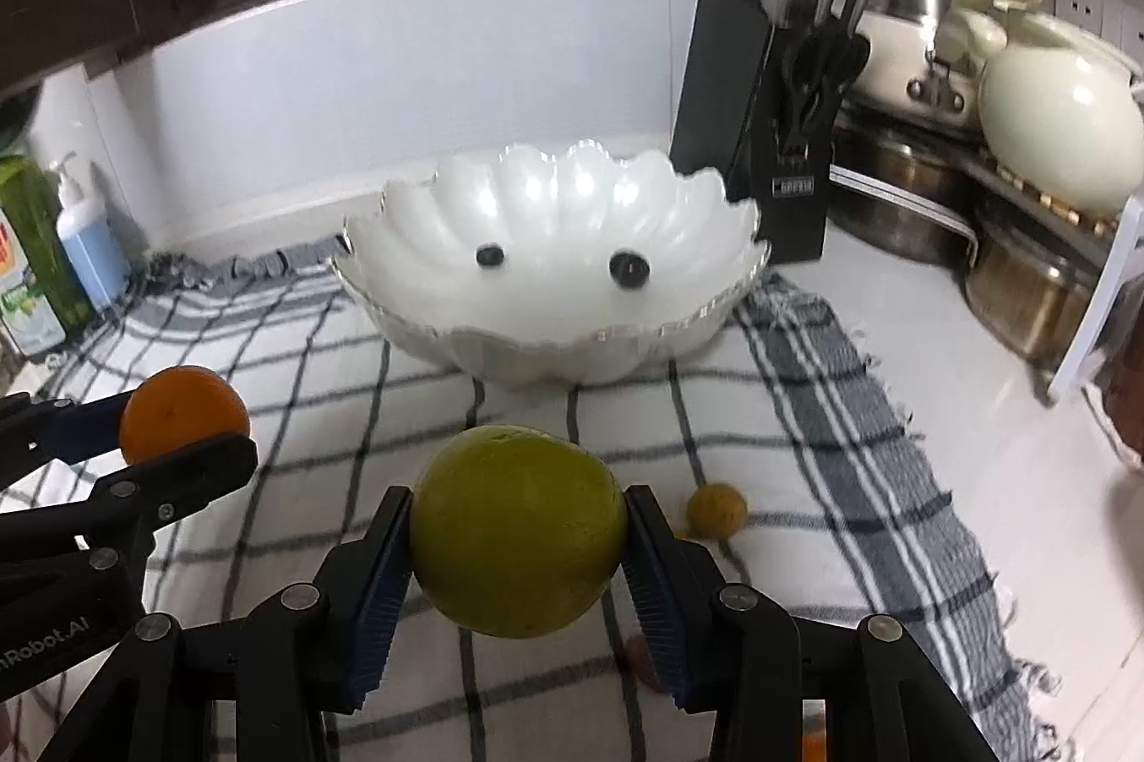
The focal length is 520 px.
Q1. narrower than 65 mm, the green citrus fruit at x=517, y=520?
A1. yes

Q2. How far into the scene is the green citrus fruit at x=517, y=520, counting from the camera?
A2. 95 mm

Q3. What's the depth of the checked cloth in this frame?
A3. 151 mm

